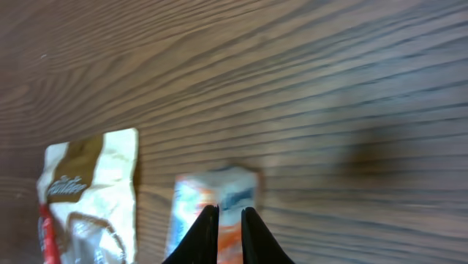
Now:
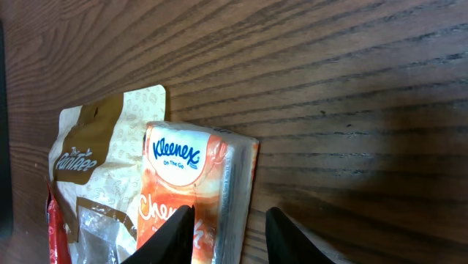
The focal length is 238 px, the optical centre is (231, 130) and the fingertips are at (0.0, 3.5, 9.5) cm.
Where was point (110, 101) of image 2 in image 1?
[93, 139]
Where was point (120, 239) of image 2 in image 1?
[103, 242]
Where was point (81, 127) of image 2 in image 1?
[68, 159]
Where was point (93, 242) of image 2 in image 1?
[82, 246]
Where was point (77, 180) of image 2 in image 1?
[70, 200]
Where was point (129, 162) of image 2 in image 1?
[111, 183]
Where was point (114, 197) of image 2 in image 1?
[100, 210]
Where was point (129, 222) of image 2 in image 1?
[111, 227]
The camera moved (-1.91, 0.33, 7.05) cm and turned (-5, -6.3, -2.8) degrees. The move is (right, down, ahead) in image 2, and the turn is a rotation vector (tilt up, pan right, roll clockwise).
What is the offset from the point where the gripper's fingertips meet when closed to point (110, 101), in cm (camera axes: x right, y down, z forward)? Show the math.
Match in image 1: (93, 139)
Lens distortion: small
Without the rotation = (93, 139) rotated by (5, 6.3, 2.8) degrees = (126, 112)
Disparity in x = 126 − 110 = 16 px
Pixels from centre = 126 − 231 = -105 px
Depth = (focal length × move right − pixels from centre × move ahead) ÷ disparity = (238 × (-1.91) − (-105) × 7.05) ÷ 16 = (-454.58 − (-740.25)) ÷ 16 = 285.67 ÷ 16 = 17.9 cm
Right of the camera ≈ -9.3 cm
Down from the camera ≈ -2.2 cm
Offset = (right, down, depth) − fingertips = (-9.3, -2.2, 17.9) − (0.0, 3.5, 9.5) = (-9.3, -5.7, 8.4) cm
Would the fingertips close on that exact spot? no
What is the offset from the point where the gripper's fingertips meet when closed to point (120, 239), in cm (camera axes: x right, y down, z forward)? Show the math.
Match in image 1: (103, 242)
Lens distortion: small
Without the rotation = (103, 242) rotated by (5, 6.3, 2.8) degrees = (134, 208)
Disparity in y = 208 − 239 = -31 px
Pixels from centre = 208 − 130 = 78 px
Depth = (focal length × move down − pixels from centre × move ahead) ÷ disparity = (238 × 0.33 − 78 × 7.05) ÷ (-31) = (78.54 − 549.9) ÷ (-31) = -471.36 ÷ (-31) = 15.2 cm
Right of the camera = (x − centre x) × depth ÷ focal length = (120 − 231) × 15.2 ÷ 238 = -7.1 cm
Down from the camera = (y − centre y) × depth ÷ focal length = (239 − 130) × 15.2 ÷ 238 = 7.0 cm
Offset = (right, down, depth) − fingertips = (-7.1, 7.0, 15.2) − (0.0, 3.5, 9.5) = (-7.1, 3.5, 5.7) cm
Would the fingertips close on that exact spot? no
